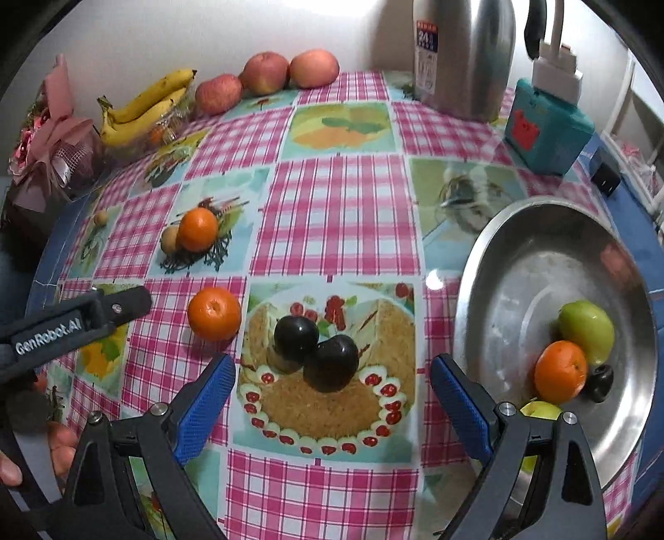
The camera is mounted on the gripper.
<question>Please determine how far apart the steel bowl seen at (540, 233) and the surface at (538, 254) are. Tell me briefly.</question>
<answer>Roughly 1.7 centimeters.</answer>
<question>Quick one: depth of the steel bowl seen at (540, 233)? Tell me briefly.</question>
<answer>The steel bowl seen at (540, 233) sits about 14.6 centimeters away.</answer>
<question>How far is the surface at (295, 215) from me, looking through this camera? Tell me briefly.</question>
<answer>About 19.6 centimeters.</answer>
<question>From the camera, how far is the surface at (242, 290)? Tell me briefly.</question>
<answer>About 17.8 centimeters from the camera.</answer>
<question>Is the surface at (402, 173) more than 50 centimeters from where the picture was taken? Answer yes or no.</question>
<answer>no</answer>
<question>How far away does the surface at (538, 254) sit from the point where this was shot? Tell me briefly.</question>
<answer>15.0 centimeters or so.</answer>
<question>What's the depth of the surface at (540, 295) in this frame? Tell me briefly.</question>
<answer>14.1 centimeters.</answer>
